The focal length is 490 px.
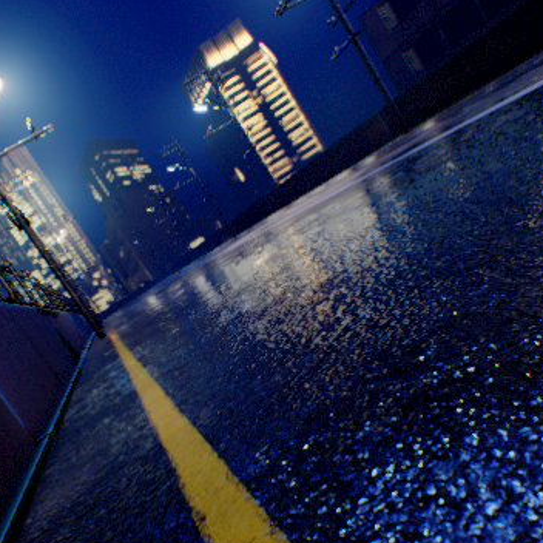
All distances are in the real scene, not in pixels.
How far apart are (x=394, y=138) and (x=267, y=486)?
69.4 ft

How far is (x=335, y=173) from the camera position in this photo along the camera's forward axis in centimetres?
2566

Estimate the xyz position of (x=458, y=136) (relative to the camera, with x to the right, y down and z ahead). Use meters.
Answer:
(2.22, -1.59, 6.44)

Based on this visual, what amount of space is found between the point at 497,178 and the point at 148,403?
2.27 m

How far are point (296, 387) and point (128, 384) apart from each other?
239cm

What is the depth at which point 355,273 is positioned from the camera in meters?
2.70

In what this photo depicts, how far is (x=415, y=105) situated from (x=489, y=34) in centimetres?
383

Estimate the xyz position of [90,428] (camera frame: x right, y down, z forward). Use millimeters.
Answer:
(-1159, 1001, 2960)

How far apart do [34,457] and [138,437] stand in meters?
1.05

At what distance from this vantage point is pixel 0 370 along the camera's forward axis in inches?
141

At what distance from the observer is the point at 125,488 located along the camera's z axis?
1629 mm

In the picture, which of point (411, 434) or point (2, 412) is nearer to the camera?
point (411, 434)

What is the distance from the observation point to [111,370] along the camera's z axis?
5147mm

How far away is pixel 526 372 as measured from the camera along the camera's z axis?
40.1 inches

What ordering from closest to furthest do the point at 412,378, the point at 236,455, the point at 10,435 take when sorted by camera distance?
the point at 412,378 → the point at 236,455 → the point at 10,435

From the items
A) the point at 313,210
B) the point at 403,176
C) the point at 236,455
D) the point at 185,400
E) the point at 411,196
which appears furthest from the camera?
the point at 313,210

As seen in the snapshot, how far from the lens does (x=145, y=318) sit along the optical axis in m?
10.5

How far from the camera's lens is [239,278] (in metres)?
6.25

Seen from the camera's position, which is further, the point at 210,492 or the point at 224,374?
the point at 224,374

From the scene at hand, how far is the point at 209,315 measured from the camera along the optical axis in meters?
4.67

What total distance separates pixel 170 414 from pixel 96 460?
421 mm

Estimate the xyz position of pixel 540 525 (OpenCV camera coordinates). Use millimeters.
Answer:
(353, 339, 669)

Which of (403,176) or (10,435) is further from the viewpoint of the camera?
(403,176)
